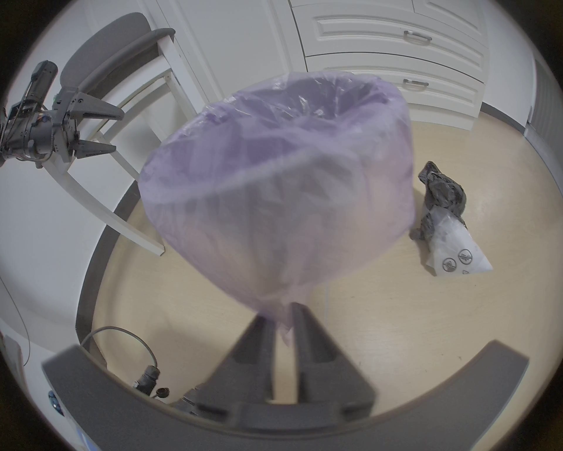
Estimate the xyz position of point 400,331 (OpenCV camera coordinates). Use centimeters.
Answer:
(18.4, 16.4, 16.8)

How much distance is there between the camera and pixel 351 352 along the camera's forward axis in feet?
0.576

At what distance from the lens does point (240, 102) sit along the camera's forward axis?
0.568ft

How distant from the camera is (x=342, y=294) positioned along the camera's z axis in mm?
227

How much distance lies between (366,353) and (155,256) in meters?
0.583

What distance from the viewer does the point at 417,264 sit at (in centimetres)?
21.0

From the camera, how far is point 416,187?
0.283 metres

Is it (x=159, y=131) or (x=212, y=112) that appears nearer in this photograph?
(x=212, y=112)

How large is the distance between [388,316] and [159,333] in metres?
0.487

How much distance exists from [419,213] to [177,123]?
970mm

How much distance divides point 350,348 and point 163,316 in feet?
1.345

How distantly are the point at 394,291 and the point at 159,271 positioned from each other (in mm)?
561

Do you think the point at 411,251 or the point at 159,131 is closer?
the point at 411,251

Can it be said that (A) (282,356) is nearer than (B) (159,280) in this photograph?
Yes

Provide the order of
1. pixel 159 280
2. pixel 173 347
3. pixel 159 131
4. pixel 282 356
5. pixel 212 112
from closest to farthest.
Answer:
1. pixel 212 112
2. pixel 282 356
3. pixel 173 347
4. pixel 159 280
5. pixel 159 131

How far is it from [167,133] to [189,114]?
10.02 inches

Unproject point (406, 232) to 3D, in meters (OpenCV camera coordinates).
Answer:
(0.244, 0.014, 0.245)

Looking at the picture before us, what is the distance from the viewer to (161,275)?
0.344 metres

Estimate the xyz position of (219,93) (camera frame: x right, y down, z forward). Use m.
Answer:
(-0.246, -0.519, 0.451)

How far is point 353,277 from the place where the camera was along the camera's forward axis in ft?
0.779

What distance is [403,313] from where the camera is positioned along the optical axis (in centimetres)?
18.0

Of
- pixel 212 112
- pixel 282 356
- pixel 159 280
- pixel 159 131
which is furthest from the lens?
pixel 159 131

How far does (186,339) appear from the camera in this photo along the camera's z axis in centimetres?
23.9
